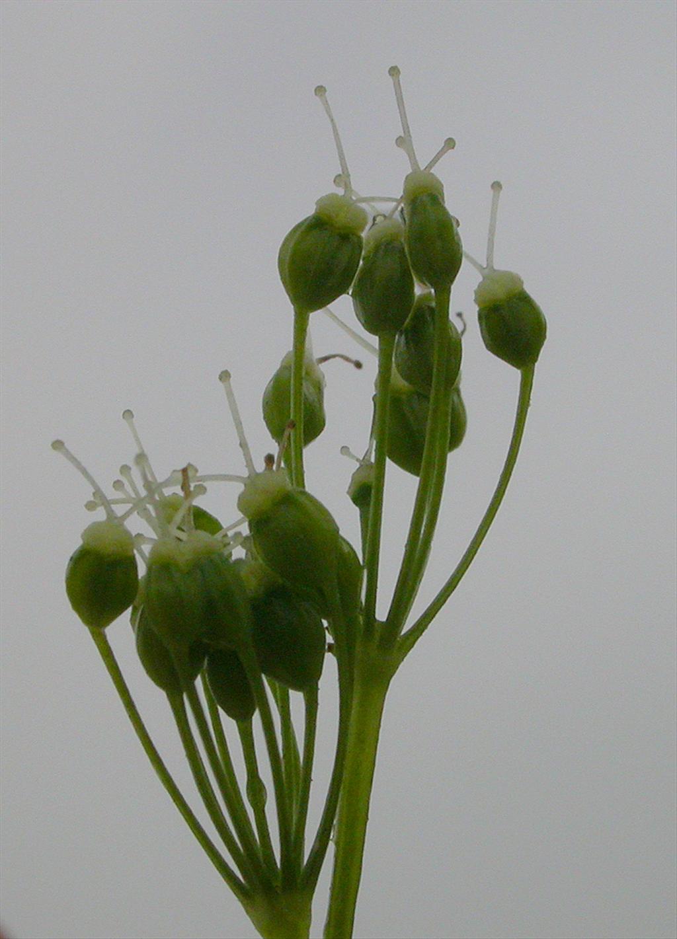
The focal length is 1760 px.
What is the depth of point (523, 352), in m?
0.054
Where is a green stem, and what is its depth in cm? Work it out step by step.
Position in the image: (426, 473)
Endpoints: (390, 645), (449, 290)
Span in pixels = √((449 - 390)² + (645 - 290)²) = 360 px
Actual span ≈ 1.0 cm
Distance = focal length · actual span / span in pixels = 1760 · 1.0 / 360 = 4.9 cm
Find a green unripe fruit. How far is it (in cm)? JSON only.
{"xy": [292, 536], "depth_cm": 4.8}
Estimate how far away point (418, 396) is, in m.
0.055
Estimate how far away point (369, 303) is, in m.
0.053
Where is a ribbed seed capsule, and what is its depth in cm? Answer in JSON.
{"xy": [507, 307], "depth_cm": 5.4}
